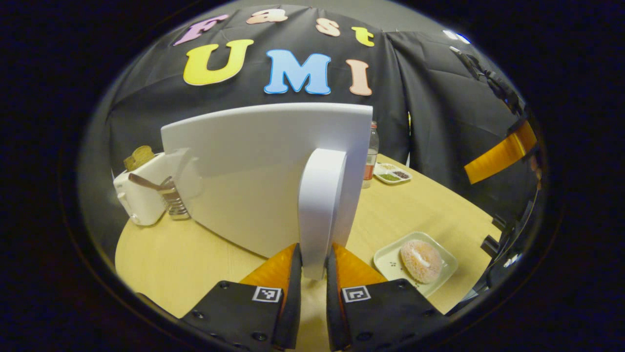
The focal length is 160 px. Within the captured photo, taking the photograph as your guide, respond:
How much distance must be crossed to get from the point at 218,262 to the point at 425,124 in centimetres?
120.1

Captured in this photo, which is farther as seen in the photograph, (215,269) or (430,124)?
(430,124)

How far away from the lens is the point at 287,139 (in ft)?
0.334

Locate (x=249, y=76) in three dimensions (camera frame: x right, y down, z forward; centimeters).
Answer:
(-29.5, -55.1, 53.9)

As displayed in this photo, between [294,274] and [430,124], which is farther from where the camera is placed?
[430,124]

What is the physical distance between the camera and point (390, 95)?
0.839 m

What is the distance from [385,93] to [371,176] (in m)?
0.820

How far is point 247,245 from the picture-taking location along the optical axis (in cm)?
21.3

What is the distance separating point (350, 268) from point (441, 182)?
1.018 metres

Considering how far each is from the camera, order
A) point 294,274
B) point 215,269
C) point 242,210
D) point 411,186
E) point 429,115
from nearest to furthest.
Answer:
1. point 294,274
2. point 242,210
3. point 215,269
4. point 411,186
5. point 429,115

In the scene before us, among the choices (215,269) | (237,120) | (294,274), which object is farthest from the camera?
(215,269)

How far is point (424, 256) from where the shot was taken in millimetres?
190

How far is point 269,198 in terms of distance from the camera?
0.435ft

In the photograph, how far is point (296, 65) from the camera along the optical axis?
23.55 inches

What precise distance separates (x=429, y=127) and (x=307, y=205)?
1064 mm

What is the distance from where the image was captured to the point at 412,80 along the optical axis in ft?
2.357

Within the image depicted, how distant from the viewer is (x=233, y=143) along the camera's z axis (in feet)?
0.386

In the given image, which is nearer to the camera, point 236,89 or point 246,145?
point 246,145

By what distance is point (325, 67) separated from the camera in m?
0.659

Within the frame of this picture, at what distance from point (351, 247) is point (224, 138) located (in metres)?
0.289

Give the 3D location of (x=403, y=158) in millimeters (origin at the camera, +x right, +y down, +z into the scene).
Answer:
(679, -170, 1014)

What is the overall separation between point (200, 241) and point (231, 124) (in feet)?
0.981

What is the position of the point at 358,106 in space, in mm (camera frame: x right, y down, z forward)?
(29, -51, 85)
